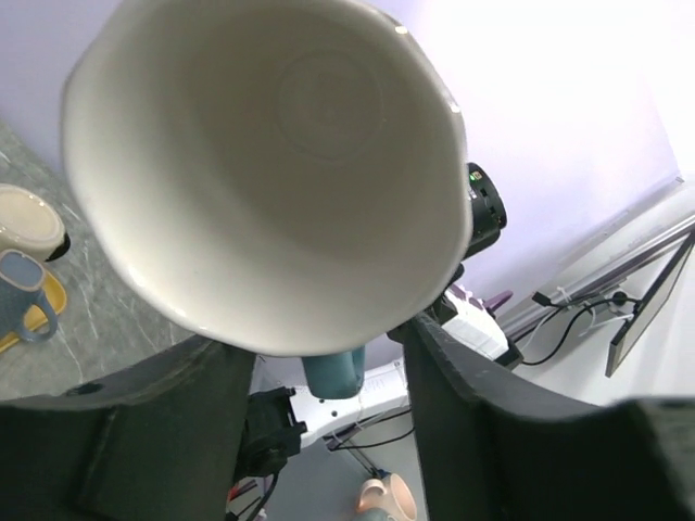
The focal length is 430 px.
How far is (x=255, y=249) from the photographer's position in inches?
4.35

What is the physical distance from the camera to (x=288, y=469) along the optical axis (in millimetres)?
699

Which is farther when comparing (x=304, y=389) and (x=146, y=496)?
(x=304, y=389)

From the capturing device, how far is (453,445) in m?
0.084

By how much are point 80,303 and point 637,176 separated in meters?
0.907

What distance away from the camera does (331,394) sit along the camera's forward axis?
0.129m

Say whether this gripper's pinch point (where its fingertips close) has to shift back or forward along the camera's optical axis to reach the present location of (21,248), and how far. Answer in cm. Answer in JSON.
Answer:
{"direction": "forward", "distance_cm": 25.8}

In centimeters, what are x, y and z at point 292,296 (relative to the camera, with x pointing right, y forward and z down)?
(-1.3, 10.6, 0.8)

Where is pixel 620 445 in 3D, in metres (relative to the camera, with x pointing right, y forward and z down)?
(0.025, 0.038, 0.017)

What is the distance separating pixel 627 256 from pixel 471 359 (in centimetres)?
81.0

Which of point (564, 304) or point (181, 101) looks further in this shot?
point (564, 304)

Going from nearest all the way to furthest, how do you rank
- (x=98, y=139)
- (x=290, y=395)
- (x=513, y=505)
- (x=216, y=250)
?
(x=513, y=505) < (x=98, y=139) < (x=216, y=250) < (x=290, y=395)

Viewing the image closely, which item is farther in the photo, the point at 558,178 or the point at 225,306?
the point at 558,178

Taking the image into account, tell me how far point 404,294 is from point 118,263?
6.3 centimetres

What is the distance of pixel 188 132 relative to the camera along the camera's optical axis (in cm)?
10.0

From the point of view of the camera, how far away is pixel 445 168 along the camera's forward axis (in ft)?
0.260

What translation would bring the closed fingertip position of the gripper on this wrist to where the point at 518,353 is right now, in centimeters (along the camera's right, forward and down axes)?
(21.5, 36.4, 9.2)

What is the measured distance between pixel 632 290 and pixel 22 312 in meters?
0.868

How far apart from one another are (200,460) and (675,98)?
0.895 meters

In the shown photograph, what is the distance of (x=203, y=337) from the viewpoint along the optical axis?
0.107m

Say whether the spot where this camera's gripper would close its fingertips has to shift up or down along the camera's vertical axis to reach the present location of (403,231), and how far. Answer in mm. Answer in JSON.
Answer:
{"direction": "up", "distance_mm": 25}

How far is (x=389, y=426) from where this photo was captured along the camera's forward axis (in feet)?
2.832

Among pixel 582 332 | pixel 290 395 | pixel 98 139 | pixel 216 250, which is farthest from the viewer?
pixel 582 332

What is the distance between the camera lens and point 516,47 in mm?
653

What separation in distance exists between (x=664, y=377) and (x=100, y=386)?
1.075 m

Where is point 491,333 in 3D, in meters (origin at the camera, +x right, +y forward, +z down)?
(0.162, 0.472, 0.078)

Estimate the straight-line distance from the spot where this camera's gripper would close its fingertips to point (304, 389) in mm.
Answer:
408
